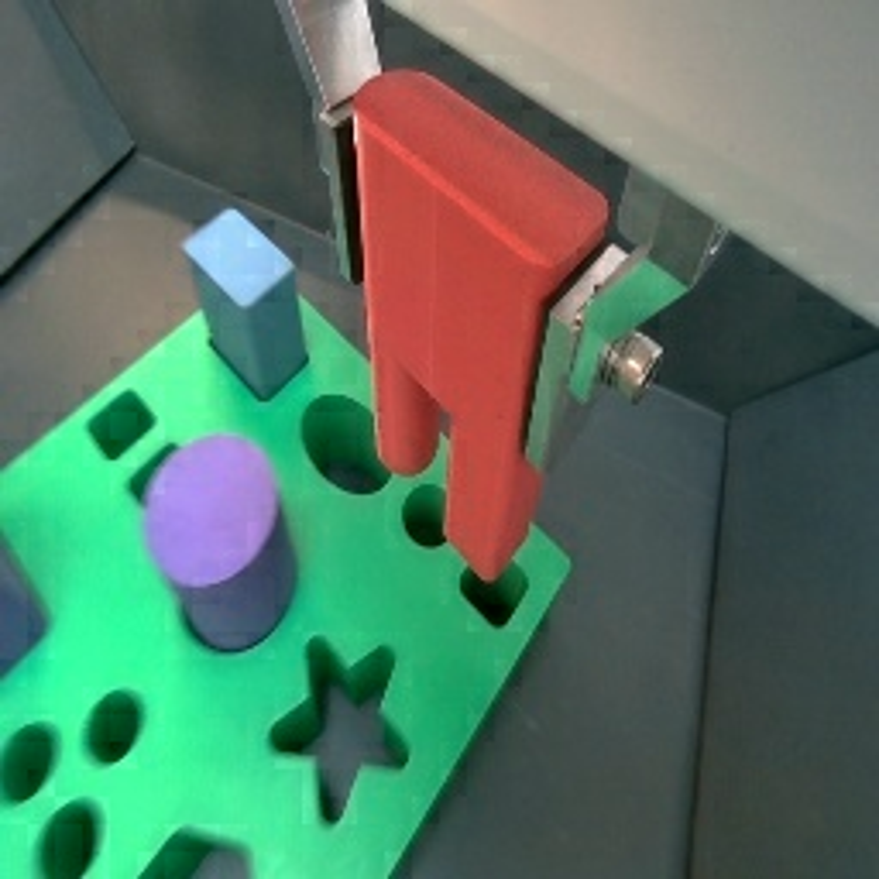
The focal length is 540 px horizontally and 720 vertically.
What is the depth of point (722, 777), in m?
0.250
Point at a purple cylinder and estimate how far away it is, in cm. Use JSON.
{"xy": [214, 516], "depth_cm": 20.0}
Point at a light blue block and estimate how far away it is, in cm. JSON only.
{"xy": [245, 286], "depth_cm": 25.2}
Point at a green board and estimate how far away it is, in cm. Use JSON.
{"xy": [80, 733], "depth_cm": 21.1}
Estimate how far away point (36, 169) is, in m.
0.394
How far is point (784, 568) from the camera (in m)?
0.279
